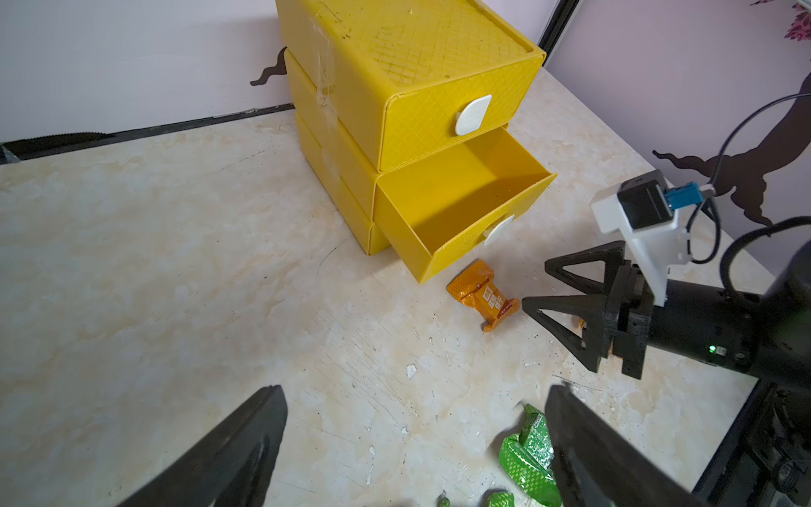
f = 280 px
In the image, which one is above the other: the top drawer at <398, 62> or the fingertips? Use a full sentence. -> The top drawer at <398, 62> appears above the fingertips in the image.
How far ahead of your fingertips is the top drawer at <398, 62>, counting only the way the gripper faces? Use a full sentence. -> Along where the gripper points, the separation between its tips and the top drawer at <398, 62> is 0.191 m.
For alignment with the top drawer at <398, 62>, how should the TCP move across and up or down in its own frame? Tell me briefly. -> Shift 0.008 m left and 0.105 m up.
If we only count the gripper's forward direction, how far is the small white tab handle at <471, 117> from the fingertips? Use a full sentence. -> The remaining forward travel before the fingers are even with the small white tab handle at <471, 117> is 0.213 m.
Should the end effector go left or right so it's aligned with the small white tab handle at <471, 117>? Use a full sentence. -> Relative to my fingers, the small white tab handle at <471, 117> is on my right.
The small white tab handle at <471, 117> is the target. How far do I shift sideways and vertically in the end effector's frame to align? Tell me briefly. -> Move the gripper 0.056 m right and 0.067 m up.
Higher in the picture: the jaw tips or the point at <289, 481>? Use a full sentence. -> The jaw tips are higher in the picture.
